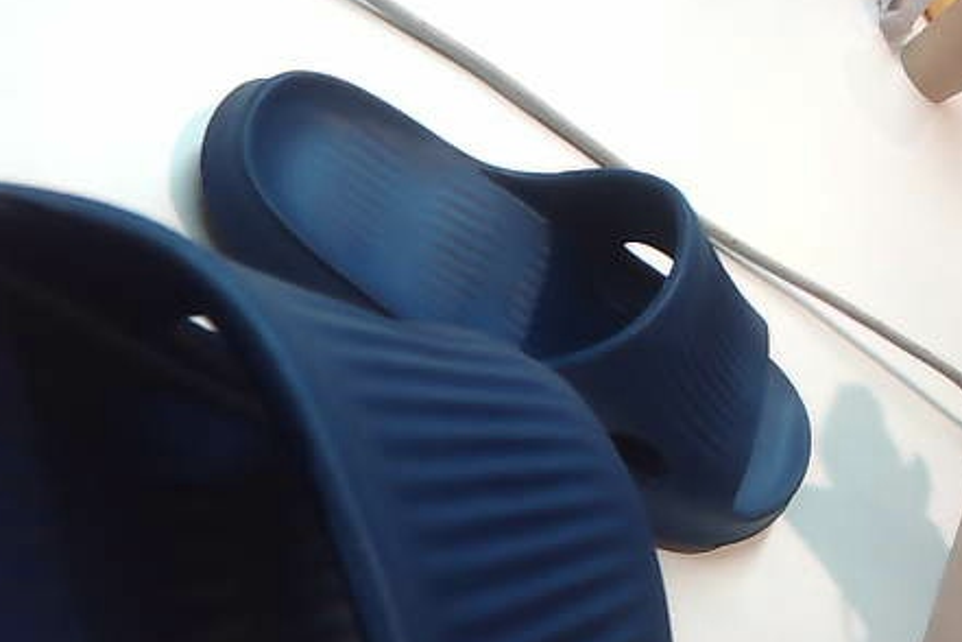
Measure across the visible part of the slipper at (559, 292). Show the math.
Physical size ≈ 27.5 cm
Edges: (247, 84), (806, 457)
Apparent size = √((806 - 247)² + (457 - 84)²) = 672 px
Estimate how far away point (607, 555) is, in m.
0.132
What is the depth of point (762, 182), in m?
0.575
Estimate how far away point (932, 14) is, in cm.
75.6
